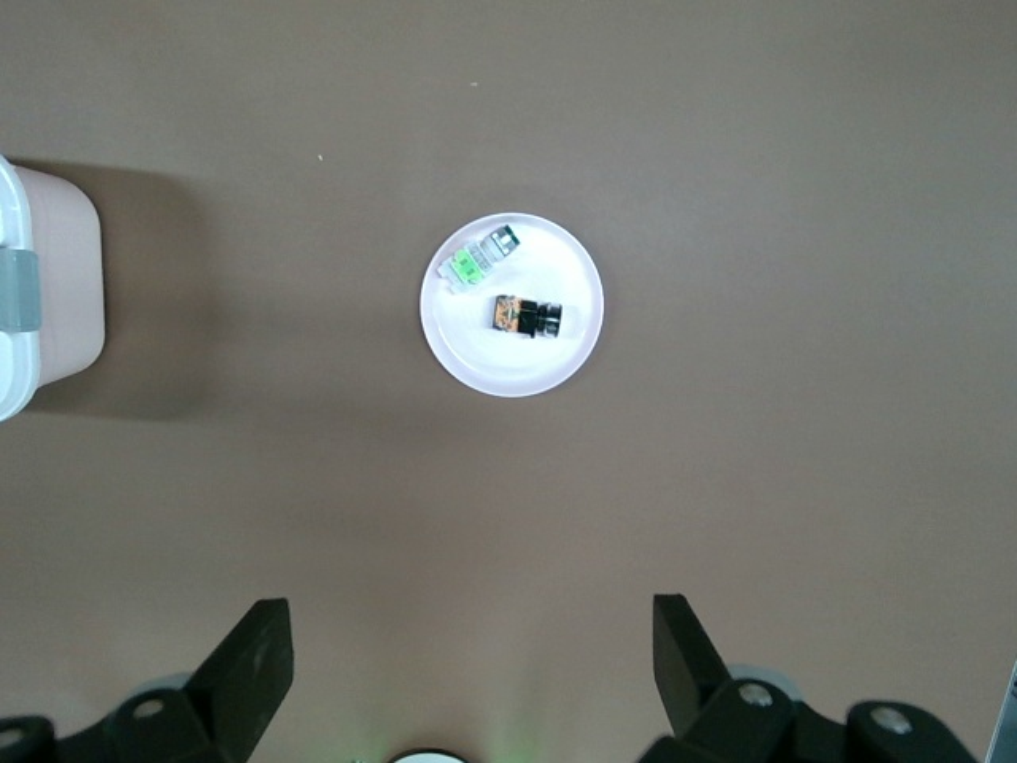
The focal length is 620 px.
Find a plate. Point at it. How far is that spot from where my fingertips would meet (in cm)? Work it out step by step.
Where the fingertips would meet: pixel (471, 607), depth ≈ 16.4 cm
Plate: pixel (549, 269), depth ≈ 62.6 cm
Ahead = object depth - fingertip depth = 62.6 - 16.4 = 46.2 cm
Right of the fingertips ≈ 4.8 cm
Down from the fingertips ≈ -17.6 cm
Distance = √(ahead² + right² + down²) = √(46.2² + 4.8² + (-17.6)²) = 49.7 cm
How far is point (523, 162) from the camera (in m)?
0.609
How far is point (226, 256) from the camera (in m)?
0.624
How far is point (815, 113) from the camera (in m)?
0.600
